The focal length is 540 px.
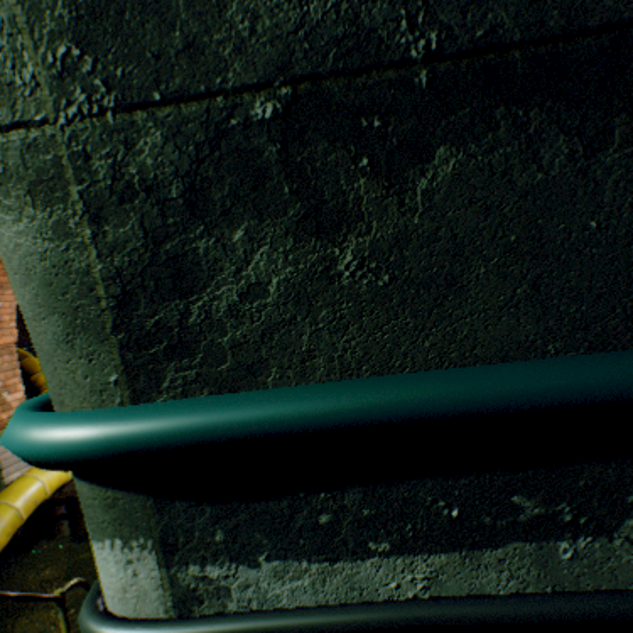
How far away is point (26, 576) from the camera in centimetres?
618

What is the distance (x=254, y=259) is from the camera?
1.10m

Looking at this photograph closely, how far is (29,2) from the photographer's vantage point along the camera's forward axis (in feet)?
3.37

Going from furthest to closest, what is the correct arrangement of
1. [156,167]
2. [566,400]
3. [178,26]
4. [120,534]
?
[120,534] > [156,167] > [178,26] > [566,400]

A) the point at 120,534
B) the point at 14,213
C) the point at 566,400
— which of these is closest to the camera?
the point at 566,400

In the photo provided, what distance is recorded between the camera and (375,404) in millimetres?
994

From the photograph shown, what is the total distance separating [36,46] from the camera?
3.46 feet

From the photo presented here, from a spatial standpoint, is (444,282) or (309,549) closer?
(444,282)

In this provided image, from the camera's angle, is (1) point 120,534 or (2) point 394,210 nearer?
(2) point 394,210

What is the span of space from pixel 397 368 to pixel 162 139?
2.08 ft

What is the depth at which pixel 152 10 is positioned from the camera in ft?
3.29

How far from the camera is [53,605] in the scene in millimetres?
5721

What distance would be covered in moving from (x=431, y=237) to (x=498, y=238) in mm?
130

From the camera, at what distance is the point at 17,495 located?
6.34m

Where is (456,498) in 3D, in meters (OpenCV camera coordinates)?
(0.30, 0.39, 1.11)

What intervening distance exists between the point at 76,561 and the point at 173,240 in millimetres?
6618

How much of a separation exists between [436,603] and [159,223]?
972 mm

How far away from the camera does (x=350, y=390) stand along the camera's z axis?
3.35 feet

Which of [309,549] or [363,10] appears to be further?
[309,549]

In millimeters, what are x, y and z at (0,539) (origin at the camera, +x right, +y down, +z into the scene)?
(-3260, 2348, 5910)

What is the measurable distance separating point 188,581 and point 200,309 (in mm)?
627

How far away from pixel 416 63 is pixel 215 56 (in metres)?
0.36

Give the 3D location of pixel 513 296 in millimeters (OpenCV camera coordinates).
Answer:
(392, -38, 1033)
